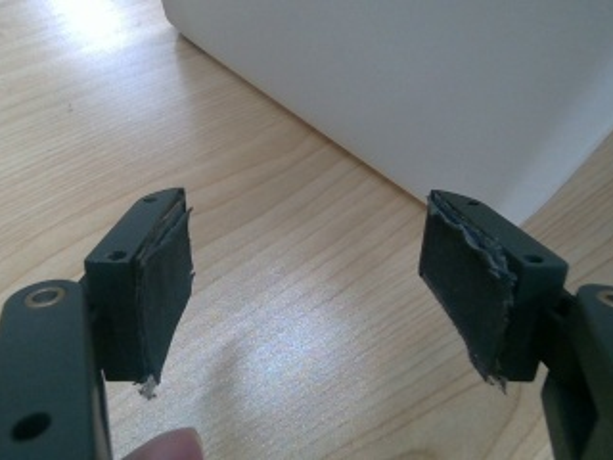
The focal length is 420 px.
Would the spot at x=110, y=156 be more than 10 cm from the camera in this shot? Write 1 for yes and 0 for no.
1
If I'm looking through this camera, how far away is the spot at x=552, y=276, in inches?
3.0 in
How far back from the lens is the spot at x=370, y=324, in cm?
14.5 cm
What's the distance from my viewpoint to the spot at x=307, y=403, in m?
0.130 m
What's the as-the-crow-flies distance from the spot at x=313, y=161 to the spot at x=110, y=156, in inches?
3.7 in
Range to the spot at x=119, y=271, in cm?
7.2 cm
